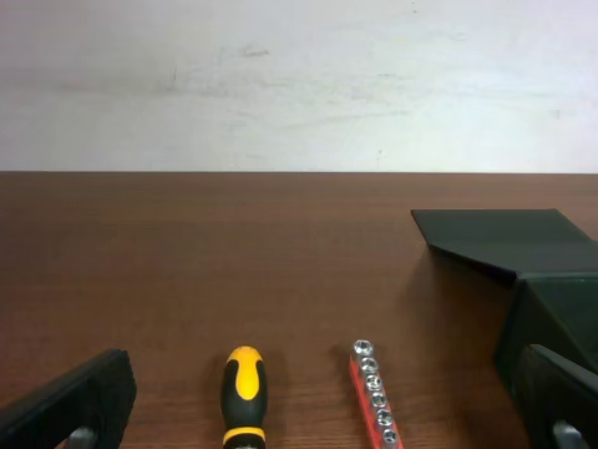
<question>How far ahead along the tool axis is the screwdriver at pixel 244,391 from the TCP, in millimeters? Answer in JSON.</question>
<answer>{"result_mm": 109}</answer>
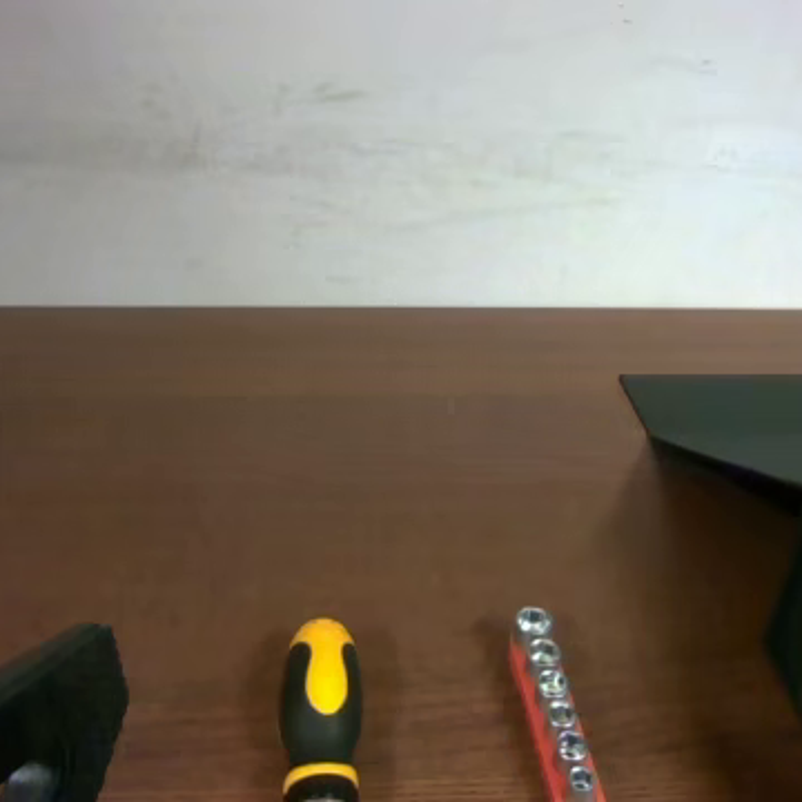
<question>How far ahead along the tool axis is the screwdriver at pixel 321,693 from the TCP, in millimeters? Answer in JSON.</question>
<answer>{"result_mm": 110}</answer>
